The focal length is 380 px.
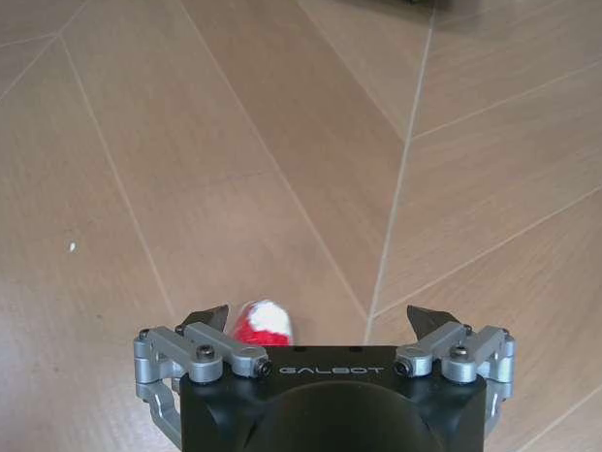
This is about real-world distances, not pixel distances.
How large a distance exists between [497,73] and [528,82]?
0.040 meters

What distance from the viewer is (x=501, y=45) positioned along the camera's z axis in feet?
1.621

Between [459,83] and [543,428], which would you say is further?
[459,83]

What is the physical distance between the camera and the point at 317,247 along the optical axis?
0.345 m

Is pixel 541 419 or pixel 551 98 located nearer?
pixel 541 419

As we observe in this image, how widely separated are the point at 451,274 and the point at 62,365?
329 mm

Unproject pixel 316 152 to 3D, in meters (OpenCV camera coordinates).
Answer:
(0.016, -0.075, 0.389)

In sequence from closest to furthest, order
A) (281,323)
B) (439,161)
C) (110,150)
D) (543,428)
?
(281,323)
(543,428)
(110,150)
(439,161)

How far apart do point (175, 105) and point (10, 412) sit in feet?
0.977

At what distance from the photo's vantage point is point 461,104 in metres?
0.441

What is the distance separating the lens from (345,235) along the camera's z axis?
1.159 ft

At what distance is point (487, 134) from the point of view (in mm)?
426

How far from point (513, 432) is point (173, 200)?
0.343 meters

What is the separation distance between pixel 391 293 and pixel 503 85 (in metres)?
0.313

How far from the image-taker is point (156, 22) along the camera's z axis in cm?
44.4

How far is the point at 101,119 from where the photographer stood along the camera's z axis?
0.378 meters

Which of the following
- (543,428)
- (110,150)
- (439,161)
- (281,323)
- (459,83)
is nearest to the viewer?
(281,323)

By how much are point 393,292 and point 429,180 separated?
12.9cm

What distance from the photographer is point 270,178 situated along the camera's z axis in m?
0.370

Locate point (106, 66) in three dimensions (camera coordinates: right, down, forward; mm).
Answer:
(-211, -173, 407)

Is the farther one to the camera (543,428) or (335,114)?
(335,114)

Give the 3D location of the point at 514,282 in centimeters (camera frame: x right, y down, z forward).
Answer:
(19.8, 5.3, 35.2)

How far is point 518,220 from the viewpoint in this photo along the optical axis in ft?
1.251
